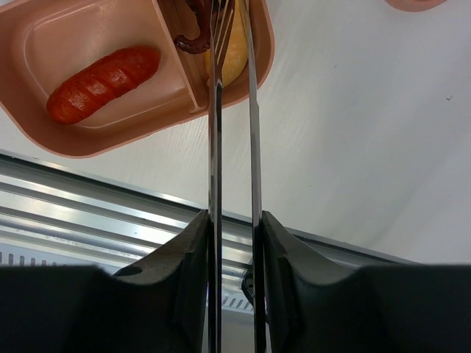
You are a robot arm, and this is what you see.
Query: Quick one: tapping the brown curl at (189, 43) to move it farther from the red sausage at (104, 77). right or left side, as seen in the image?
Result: left
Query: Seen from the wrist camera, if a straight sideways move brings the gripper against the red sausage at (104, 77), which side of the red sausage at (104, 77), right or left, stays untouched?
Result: left
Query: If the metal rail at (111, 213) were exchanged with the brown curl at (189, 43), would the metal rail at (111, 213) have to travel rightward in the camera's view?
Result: yes
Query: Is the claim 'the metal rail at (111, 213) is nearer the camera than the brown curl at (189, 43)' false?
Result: yes
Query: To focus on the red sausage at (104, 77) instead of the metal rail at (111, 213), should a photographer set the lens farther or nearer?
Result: nearer
